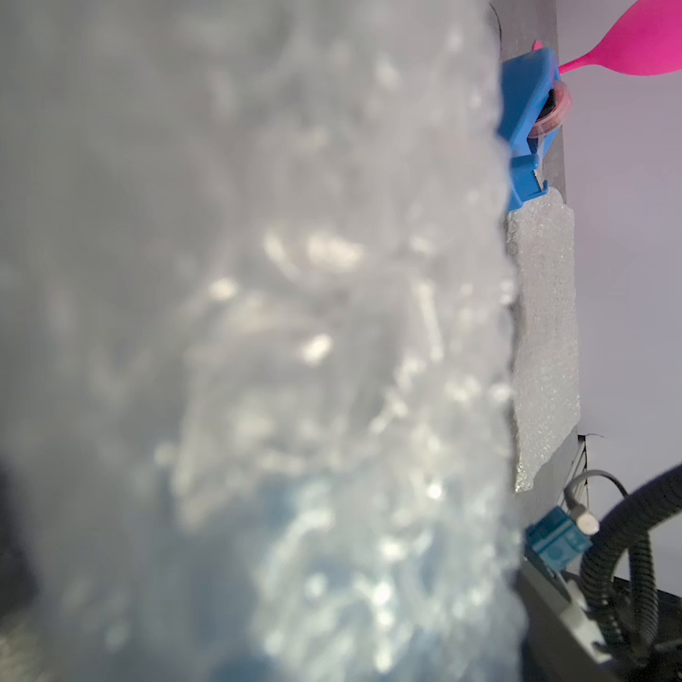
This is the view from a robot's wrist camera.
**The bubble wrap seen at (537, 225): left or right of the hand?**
Should be right.

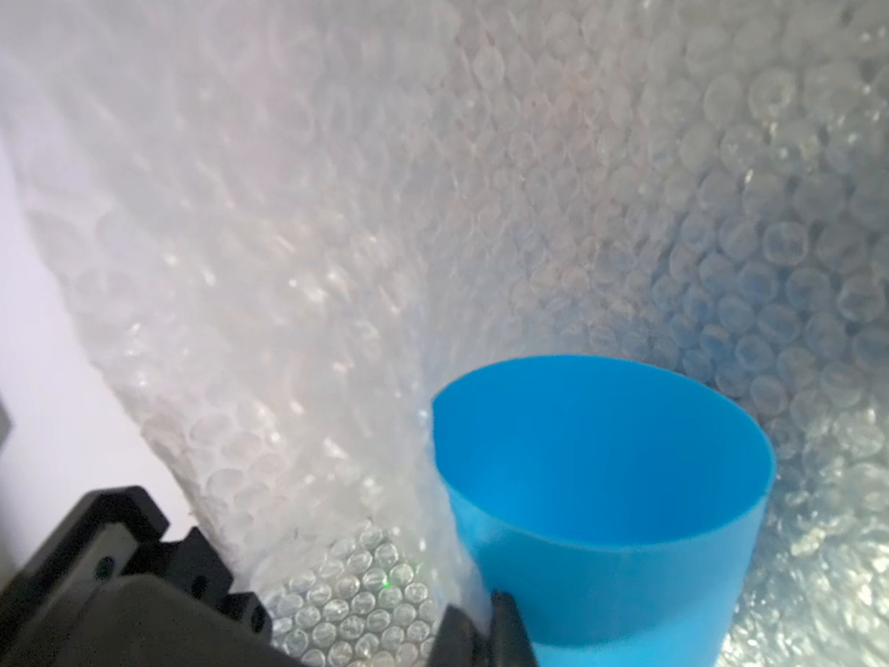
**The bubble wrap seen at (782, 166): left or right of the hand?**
Should be right.

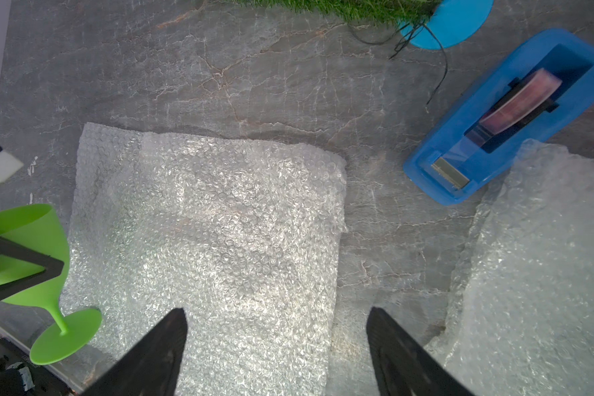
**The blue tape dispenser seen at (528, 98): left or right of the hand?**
Should be right.

